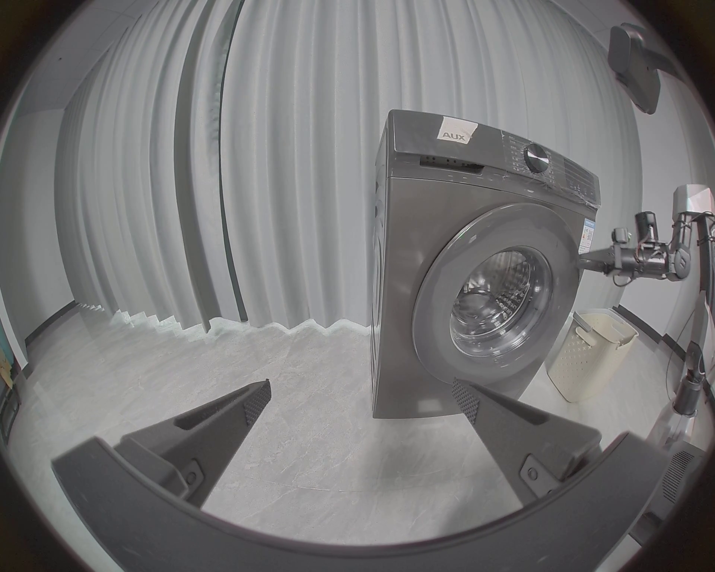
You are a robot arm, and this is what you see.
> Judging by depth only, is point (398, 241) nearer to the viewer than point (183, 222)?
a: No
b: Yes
b
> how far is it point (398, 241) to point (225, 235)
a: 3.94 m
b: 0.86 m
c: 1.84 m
b
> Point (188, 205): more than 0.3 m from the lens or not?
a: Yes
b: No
a
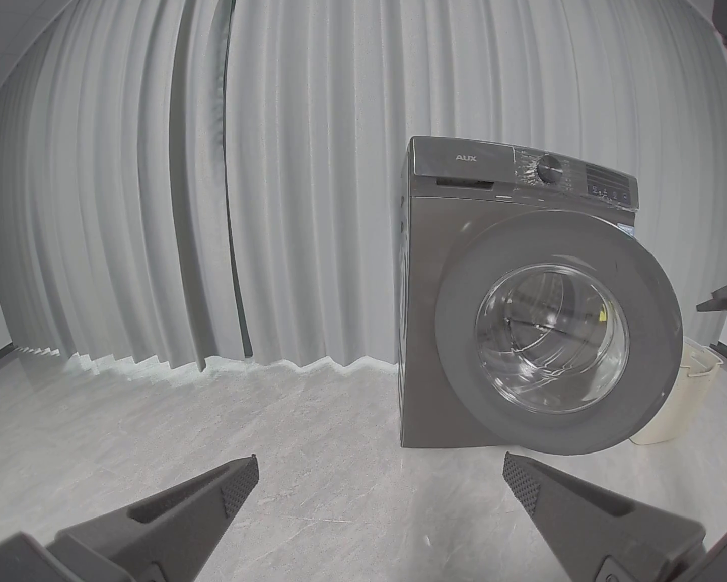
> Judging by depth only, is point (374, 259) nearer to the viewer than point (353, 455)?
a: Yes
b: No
b
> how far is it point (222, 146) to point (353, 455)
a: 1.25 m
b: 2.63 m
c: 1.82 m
a
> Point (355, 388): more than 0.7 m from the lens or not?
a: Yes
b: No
a
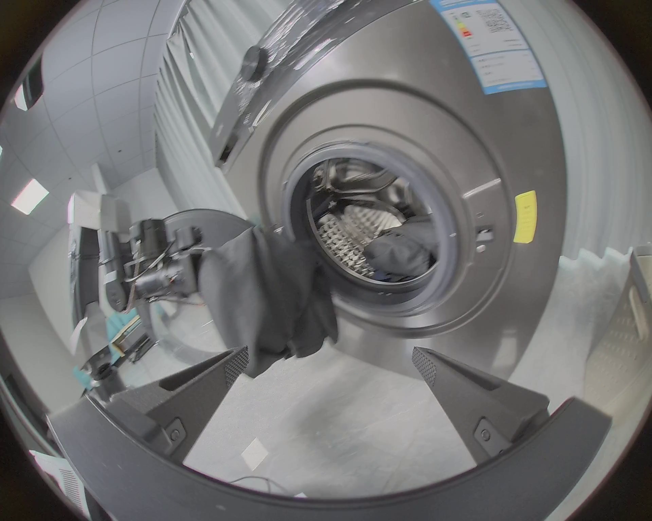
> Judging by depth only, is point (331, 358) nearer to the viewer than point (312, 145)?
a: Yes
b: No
b
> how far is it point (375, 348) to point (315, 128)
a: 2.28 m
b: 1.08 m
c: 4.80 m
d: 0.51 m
d
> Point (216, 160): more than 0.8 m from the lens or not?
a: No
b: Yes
a
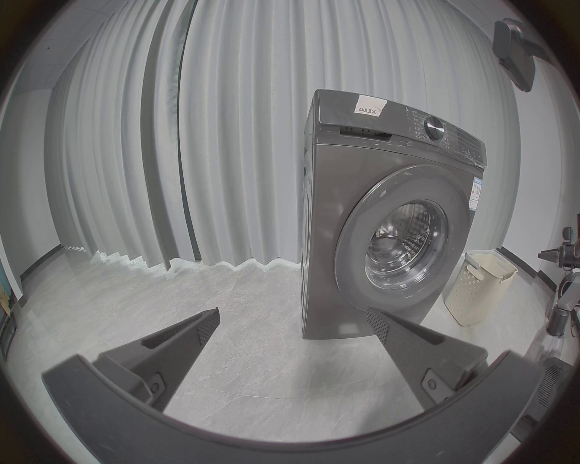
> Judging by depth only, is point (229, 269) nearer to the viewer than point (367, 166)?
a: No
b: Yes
a
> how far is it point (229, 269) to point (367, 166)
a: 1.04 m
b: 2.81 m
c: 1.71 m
a
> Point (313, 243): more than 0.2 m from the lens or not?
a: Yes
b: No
a
